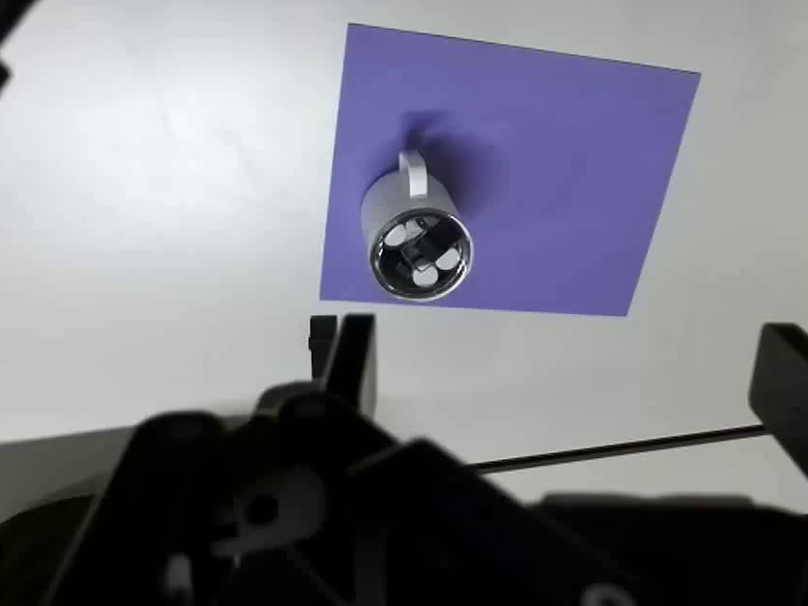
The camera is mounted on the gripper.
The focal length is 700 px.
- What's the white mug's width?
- roughly 3.1 in
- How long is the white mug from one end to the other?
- roughly 4.6 in
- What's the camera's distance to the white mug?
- roughly 22.9 in
